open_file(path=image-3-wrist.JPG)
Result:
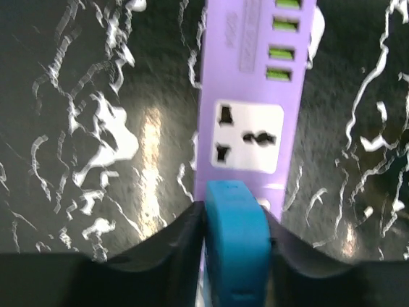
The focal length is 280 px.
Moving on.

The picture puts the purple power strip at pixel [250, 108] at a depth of 13.1 cm.
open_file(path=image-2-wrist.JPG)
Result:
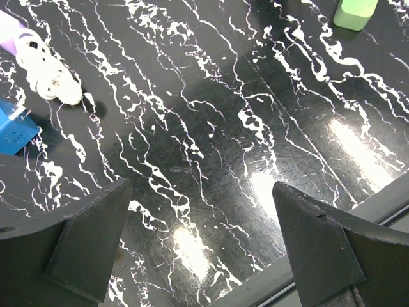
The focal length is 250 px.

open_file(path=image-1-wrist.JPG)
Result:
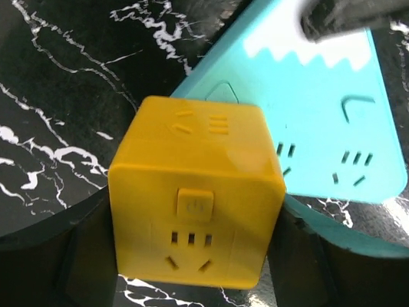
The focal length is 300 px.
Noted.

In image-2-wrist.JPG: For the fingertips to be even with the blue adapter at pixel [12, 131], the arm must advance 17.8 cm.
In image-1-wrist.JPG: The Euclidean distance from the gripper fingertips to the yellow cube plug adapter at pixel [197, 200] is 5.2 cm.
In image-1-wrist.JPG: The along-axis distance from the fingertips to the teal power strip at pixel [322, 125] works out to 2.3 cm.
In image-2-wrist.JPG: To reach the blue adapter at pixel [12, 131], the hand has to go left.
